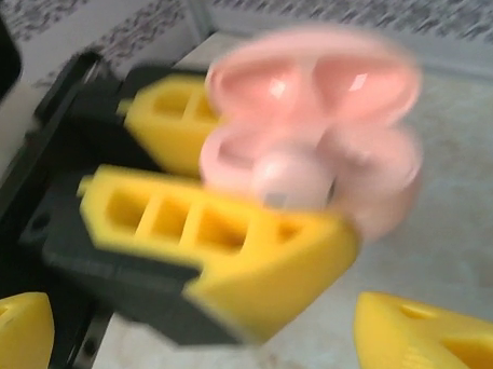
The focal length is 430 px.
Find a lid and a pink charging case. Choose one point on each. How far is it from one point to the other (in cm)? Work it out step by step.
Lid: pixel (328, 73), depth ~ 9.6 cm
Pink charging case: pixel (312, 100), depth ~ 10.0 cm
Gap across the image ~ 0.6 cm
Depth gap = 10.0 - 9.6 = 0.4 cm
Total distance = sqrt(gap across the image**2 + depth gap**2) = sqrt(0.6**2 + 0.4**2) = 0.7 cm
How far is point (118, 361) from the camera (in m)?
0.422
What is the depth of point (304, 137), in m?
0.097
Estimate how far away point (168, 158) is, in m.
0.125
